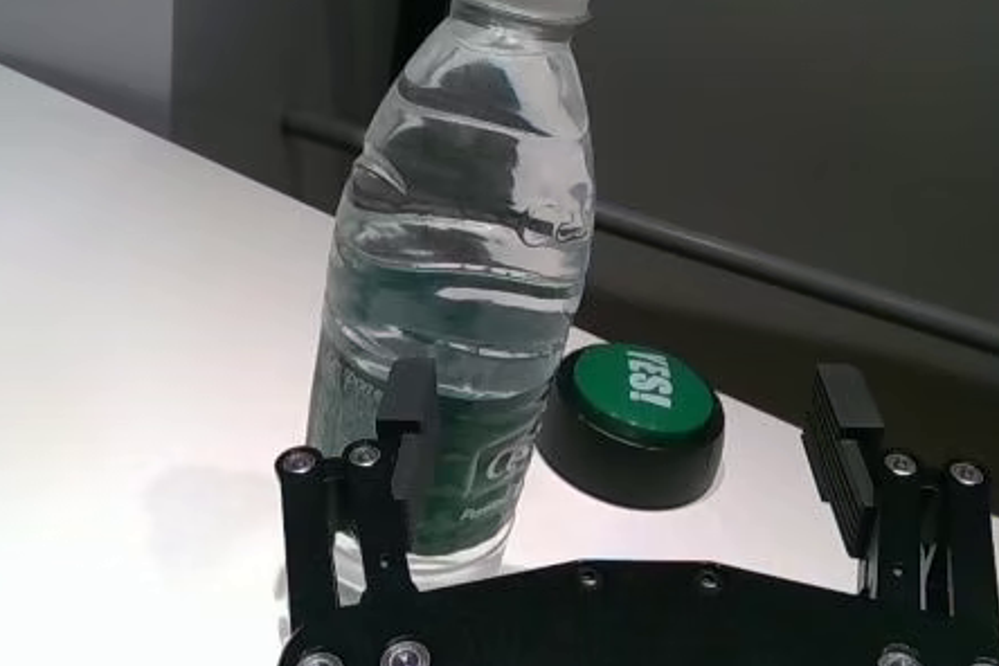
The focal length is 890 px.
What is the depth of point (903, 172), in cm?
86.2
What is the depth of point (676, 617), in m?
0.109
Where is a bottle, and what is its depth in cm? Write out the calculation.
Pixel: (460, 289)
Edges: (337, 209), (586, 271)
Span in pixels = √((586 − 337)² + (271 − 209)²) = 257 px
Actual span ≈ 5.8 cm
Depth = focal length × actual span ÷ span in pixels = 890 × 5.8 ÷ 257 = 20.1 cm
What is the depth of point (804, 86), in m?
0.856
